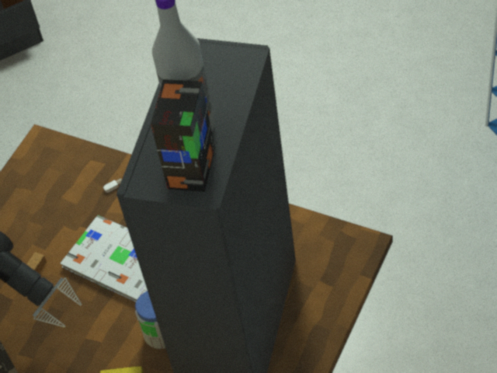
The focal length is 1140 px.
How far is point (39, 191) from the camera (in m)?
2.759
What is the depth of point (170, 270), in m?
2.006
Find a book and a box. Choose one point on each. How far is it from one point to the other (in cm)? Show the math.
Book: at (107, 259), depth ≈ 259.7 cm
Box: at (183, 134), depth ≈ 173.3 cm
Difference in the image plane ≈ 33.0 cm
Depth difference = 259.7 − 173.3 = 86.4 cm
Distance = √(difference in the image plane² + depth difference²) = √(33.0² + 86.4²) = 92.5 cm
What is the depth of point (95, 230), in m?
2.650
